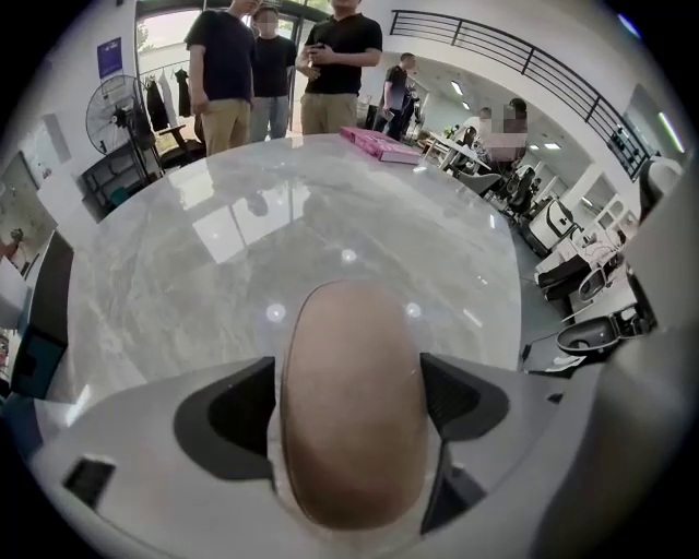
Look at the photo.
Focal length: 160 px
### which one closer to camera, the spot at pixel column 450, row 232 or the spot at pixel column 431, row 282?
The spot at pixel column 431, row 282

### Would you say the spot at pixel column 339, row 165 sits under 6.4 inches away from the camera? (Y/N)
N

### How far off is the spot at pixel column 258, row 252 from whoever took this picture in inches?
Approx. 6.4 inches

